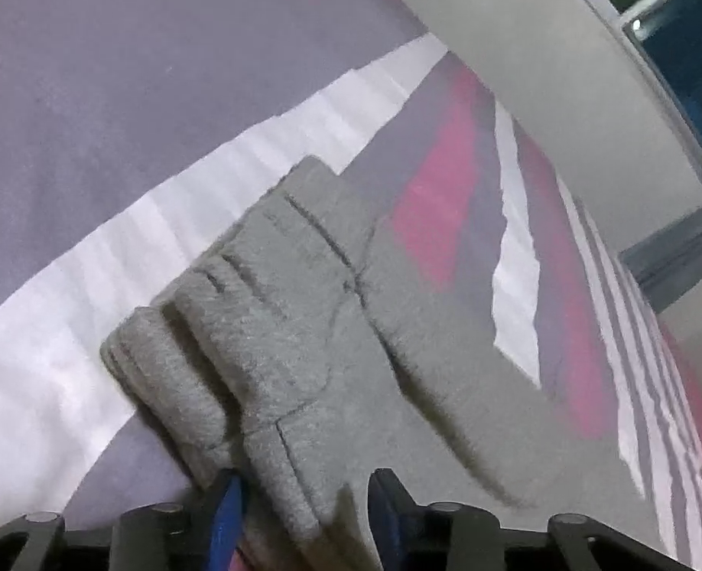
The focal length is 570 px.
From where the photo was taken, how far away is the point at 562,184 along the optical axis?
1.165m

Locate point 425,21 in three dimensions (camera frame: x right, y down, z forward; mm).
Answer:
(249, -855, 1704)

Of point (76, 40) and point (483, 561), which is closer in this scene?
point (483, 561)

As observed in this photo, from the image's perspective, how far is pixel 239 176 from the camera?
0.821ft

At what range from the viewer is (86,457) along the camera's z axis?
4.99 inches

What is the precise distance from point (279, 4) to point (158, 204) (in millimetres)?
323

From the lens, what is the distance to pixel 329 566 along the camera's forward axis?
128mm

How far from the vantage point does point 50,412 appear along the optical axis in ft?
0.416

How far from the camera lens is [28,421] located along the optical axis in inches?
4.77

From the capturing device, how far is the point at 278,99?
328 mm

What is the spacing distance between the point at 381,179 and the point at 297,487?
0.886ft

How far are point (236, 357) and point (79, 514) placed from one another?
5.4 centimetres

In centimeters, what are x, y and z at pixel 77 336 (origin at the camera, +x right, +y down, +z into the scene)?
(-7.6, 1.3, 14.6)

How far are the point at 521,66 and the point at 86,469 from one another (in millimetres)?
1901

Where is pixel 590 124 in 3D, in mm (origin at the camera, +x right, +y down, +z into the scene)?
(827, -568, 1809)

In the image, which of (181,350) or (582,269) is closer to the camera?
(181,350)

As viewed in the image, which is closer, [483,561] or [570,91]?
[483,561]

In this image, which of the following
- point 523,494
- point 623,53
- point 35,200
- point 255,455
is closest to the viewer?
point 255,455

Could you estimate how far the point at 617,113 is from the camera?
177.6 cm

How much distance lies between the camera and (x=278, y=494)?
12.8 cm

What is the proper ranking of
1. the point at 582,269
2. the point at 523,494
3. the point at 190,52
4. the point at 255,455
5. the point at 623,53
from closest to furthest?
the point at 255,455 → the point at 523,494 → the point at 190,52 → the point at 582,269 → the point at 623,53

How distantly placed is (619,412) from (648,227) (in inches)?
67.68

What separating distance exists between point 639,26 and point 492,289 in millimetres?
1777
